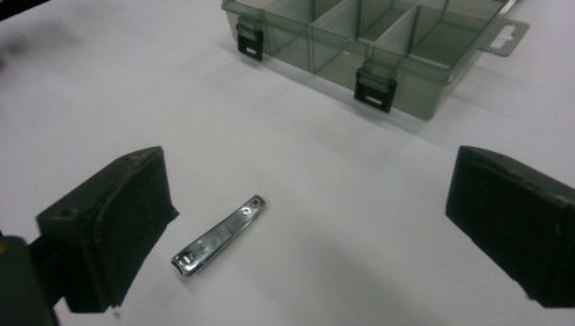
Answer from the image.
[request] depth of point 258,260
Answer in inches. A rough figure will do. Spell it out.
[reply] Six inches
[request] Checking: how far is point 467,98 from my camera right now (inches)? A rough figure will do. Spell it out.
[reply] Eight inches
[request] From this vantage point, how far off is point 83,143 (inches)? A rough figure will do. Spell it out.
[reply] Nine inches
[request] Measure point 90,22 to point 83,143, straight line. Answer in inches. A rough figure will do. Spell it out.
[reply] Eight inches
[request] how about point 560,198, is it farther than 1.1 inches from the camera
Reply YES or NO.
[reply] YES
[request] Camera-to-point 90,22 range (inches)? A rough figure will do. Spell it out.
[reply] Fourteen inches
